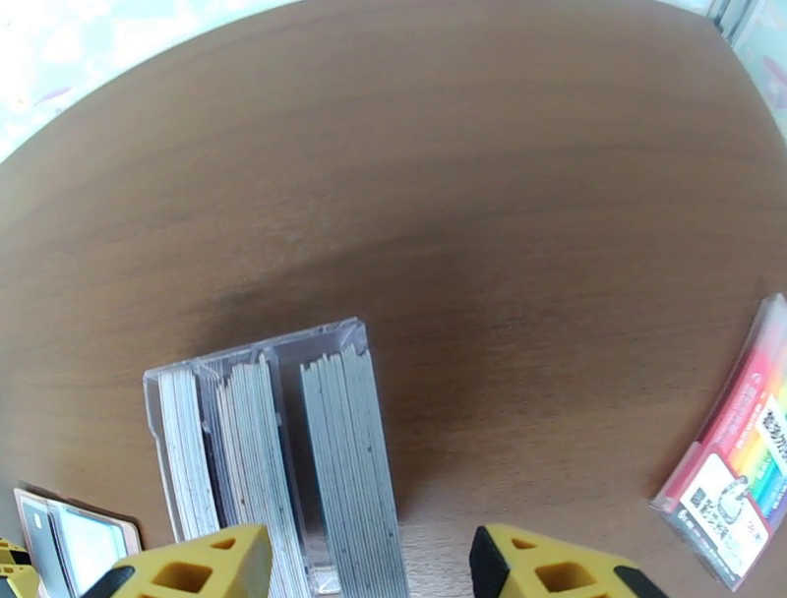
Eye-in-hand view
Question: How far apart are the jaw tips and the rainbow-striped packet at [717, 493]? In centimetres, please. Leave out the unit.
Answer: 16.8

